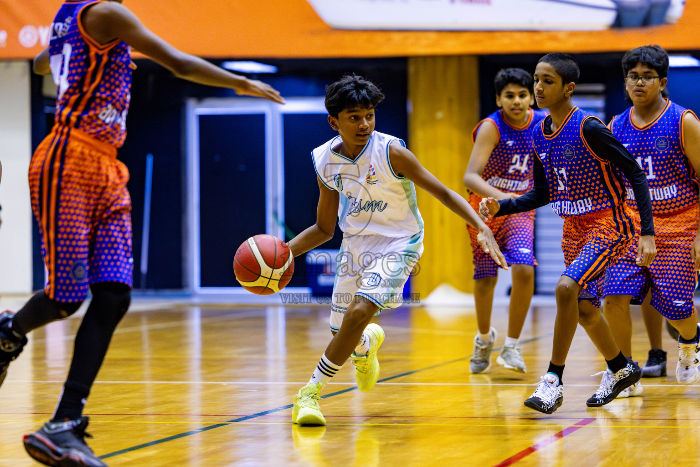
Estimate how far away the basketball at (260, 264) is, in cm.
752.0
